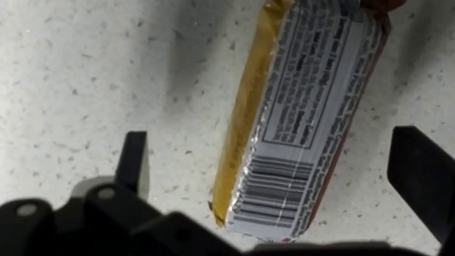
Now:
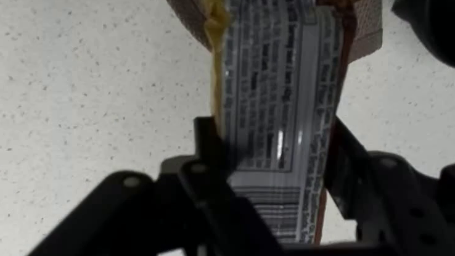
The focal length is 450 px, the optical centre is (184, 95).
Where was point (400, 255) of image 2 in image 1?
on the gripper
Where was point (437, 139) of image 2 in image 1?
out of view
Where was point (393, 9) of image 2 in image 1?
out of view
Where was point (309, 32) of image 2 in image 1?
moved
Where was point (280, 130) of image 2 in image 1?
moved
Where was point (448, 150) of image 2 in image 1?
out of view
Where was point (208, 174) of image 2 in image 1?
on the gripper
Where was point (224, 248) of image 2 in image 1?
on the gripper
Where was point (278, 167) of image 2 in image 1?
moved
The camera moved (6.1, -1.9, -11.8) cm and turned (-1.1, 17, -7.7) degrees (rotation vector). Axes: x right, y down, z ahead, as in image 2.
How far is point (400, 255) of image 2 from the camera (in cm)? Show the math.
In image 1: it moves with the camera, so can't triangulate
Depth by eye ≈ 8.4 cm
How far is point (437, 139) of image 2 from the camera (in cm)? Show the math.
In image 1: out of view, so can't triangulate
Depth by eye ≈ 42.3 cm
